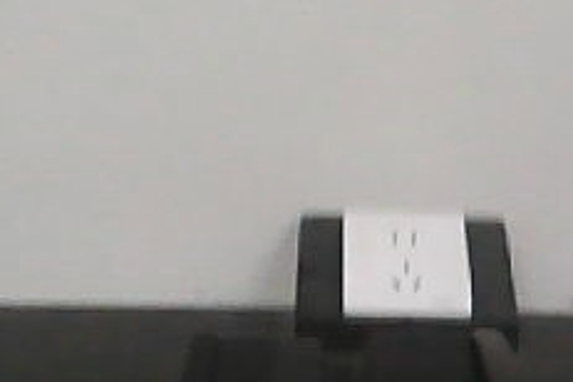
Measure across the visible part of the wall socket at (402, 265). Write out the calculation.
Real span ≈ 8.5 cm
Edges: (343, 265), (467, 265)
Apparent span = 467 − 343 = 124 px
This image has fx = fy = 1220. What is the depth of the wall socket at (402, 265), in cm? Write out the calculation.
Distance from the camera = focal length × real span / apparent span = 1220 × 8.5 / 124 = 83.6 cm
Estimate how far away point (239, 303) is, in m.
0.896
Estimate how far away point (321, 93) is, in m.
0.871
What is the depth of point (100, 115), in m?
0.873
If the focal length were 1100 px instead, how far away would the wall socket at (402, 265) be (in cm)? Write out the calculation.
Distance from the camera = focal length × real span / apparent span = 1100 × 8.5 / 124 = 75.4 cm
